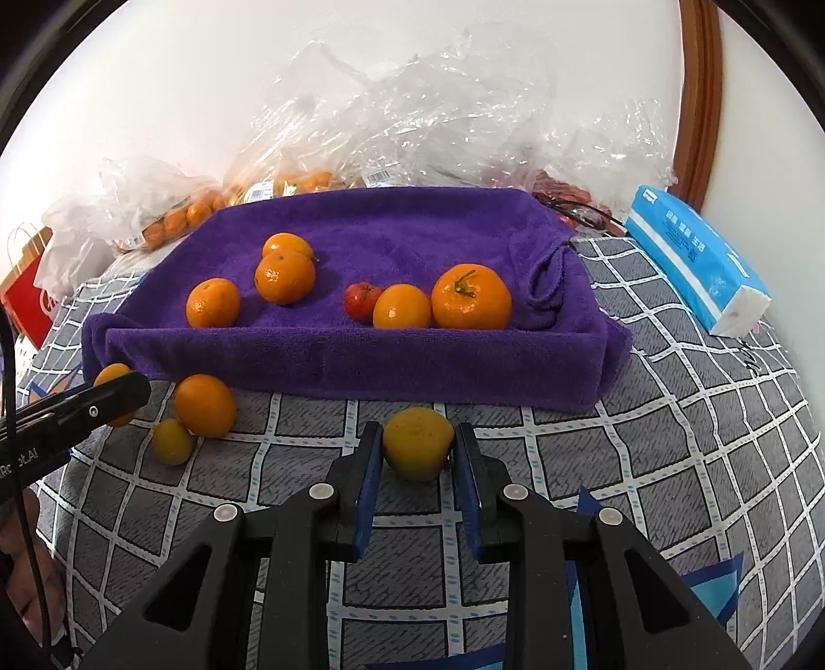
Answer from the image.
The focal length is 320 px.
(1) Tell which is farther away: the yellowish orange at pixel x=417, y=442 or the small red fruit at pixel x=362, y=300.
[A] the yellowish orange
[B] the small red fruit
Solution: B
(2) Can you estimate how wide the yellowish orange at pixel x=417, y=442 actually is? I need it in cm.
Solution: 2.4 cm
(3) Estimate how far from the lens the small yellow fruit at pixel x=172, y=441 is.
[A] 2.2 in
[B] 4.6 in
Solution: B
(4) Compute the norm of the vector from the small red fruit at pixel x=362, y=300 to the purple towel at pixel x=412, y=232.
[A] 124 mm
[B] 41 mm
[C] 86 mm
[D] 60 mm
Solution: A
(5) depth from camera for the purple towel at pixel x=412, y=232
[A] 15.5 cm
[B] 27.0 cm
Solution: B
